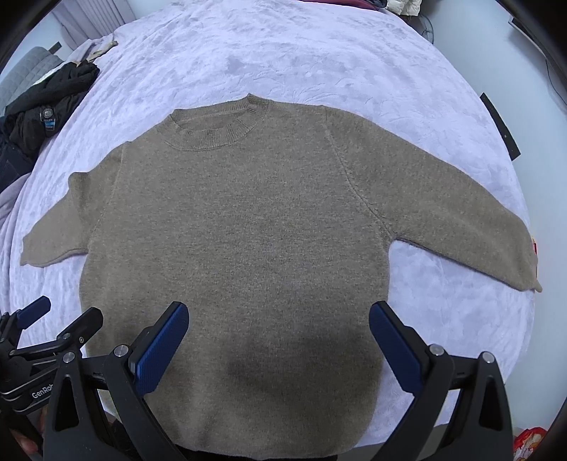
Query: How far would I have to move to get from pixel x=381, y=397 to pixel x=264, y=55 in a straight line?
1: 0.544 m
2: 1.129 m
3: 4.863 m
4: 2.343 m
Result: 1
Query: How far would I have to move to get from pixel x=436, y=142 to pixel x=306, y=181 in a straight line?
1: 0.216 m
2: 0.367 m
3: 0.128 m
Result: 1
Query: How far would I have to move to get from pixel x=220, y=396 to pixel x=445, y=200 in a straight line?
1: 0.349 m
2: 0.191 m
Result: 1
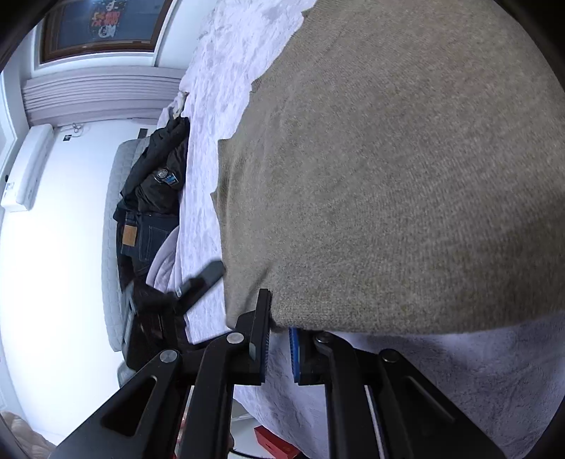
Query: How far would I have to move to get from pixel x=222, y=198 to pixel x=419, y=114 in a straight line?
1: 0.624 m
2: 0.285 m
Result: 2
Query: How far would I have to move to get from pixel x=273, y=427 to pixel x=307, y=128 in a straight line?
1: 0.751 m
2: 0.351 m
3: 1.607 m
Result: 2
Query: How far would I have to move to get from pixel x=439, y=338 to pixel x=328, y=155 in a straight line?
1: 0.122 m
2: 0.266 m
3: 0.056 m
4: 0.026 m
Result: 1
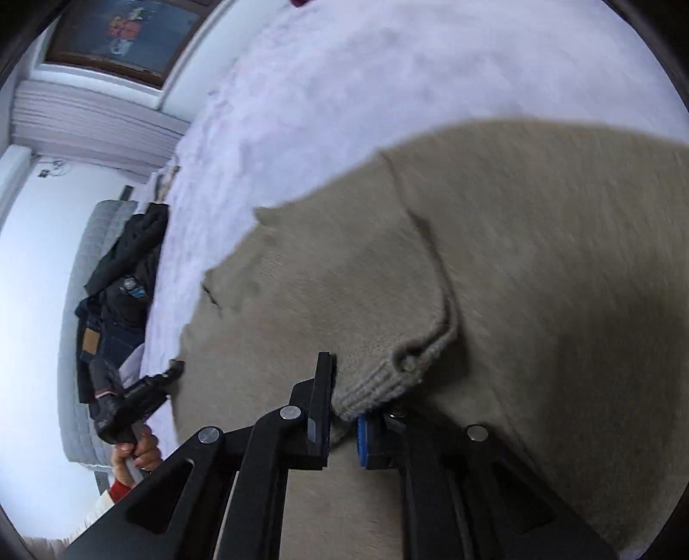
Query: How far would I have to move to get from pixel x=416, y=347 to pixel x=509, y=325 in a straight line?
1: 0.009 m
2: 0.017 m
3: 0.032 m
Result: 3
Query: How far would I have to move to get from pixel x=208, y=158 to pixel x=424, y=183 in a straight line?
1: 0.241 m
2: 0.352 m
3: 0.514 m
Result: 3
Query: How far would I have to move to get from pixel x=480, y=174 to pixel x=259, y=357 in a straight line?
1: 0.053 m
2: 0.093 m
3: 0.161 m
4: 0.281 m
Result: 3
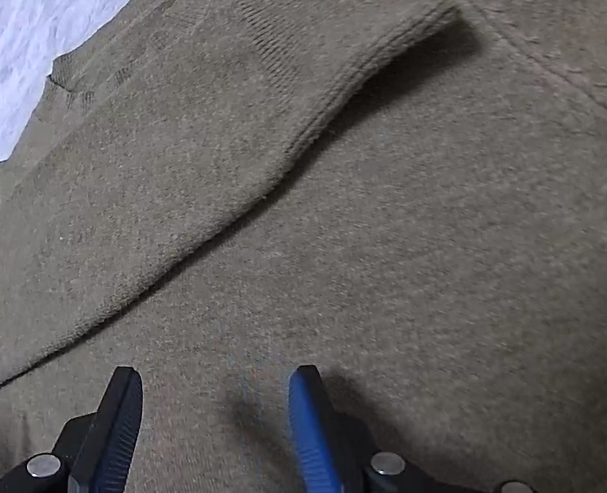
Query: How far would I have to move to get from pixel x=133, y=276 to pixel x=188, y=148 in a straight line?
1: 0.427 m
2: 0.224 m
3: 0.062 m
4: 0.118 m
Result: 3
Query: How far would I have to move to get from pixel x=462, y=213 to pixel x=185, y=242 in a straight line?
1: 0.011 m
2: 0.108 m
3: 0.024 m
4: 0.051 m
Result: 2
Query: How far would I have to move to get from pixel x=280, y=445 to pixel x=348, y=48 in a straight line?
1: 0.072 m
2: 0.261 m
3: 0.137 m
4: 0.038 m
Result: 3
